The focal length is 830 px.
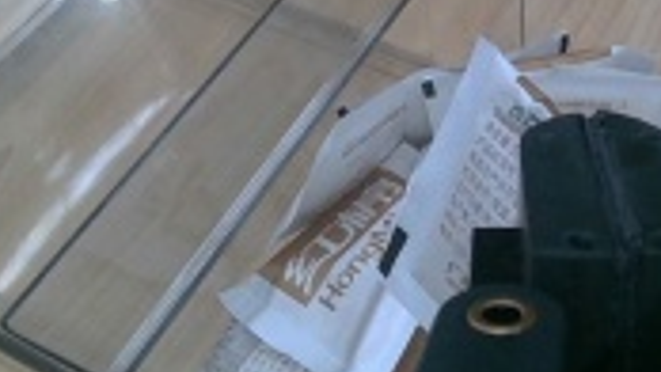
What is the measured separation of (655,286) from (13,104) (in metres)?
0.289

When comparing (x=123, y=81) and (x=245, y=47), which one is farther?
(x=123, y=81)

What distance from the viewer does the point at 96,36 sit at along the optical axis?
1.098ft

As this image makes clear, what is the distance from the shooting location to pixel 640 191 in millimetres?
86

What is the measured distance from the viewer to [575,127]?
0.361 feet

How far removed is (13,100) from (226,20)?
0.261ft

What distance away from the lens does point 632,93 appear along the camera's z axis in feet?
0.647

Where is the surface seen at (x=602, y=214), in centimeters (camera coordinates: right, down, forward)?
(2.9, 0.3, 8.4)

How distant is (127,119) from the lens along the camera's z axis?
12.27 inches

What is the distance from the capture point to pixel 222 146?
0.556 ft

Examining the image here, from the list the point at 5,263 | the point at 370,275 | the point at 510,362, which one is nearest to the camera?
the point at 510,362

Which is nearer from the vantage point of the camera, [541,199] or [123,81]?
[541,199]

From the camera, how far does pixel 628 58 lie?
0.664 ft

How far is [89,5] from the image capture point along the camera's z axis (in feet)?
1.124

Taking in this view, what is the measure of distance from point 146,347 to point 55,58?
8.48 inches

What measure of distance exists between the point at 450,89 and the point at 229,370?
0.285 ft

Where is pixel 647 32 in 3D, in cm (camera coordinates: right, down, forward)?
(8.3, -4.1, 20.5)

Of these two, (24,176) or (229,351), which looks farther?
(24,176)

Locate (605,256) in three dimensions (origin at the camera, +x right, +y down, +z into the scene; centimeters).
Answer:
(2.6, 0.7, 7.6)

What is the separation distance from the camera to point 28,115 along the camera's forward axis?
320 mm

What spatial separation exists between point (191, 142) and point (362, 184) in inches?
2.57

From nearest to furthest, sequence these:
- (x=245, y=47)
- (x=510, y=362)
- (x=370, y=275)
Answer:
1. (x=510, y=362)
2. (x=245, y=47)
3. (x=370, y=275)

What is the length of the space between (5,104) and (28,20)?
0.039 m
